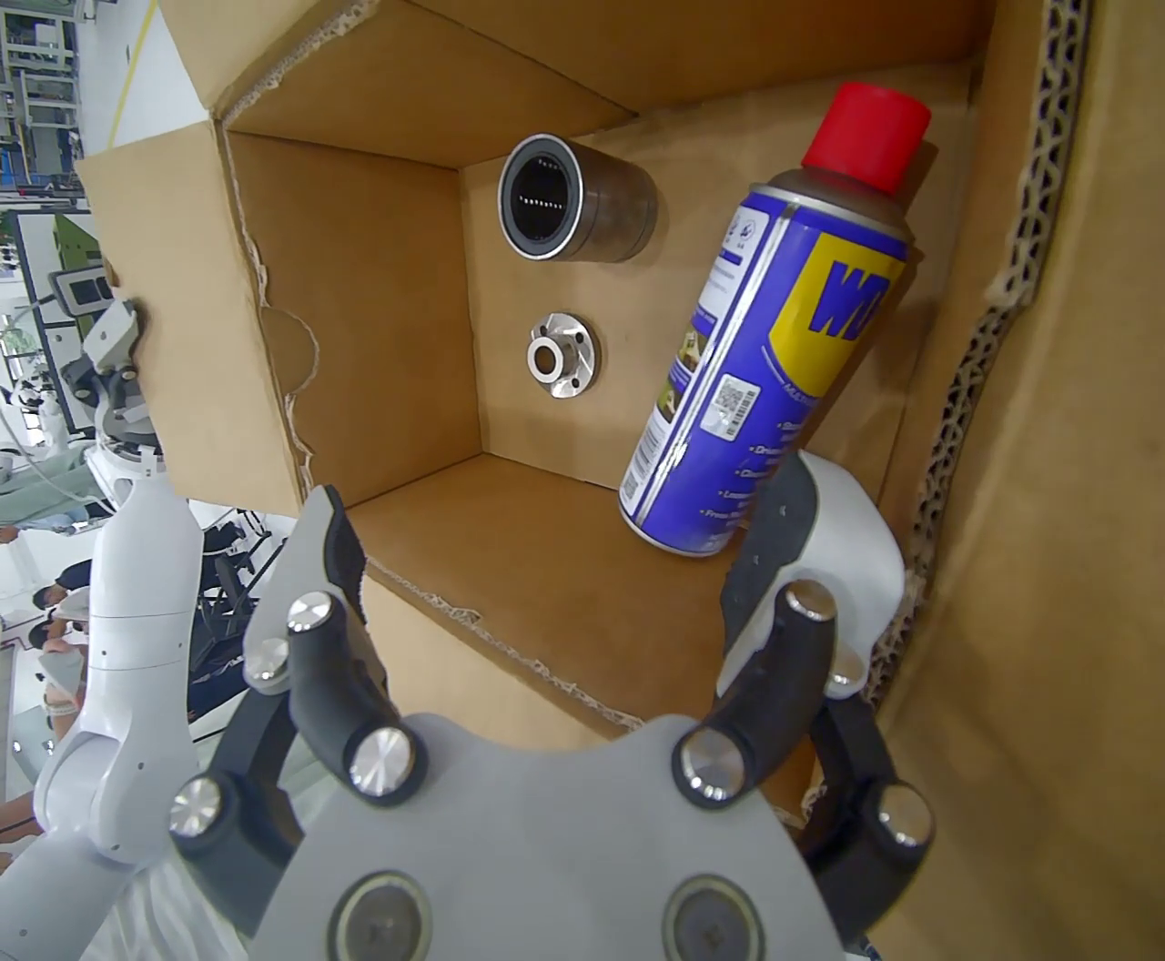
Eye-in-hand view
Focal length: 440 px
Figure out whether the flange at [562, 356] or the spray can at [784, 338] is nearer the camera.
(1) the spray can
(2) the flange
1
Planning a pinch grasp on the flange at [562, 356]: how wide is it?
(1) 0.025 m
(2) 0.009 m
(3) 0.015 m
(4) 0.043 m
4
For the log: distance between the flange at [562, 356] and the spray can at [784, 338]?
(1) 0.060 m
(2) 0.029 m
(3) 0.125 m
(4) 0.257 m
3
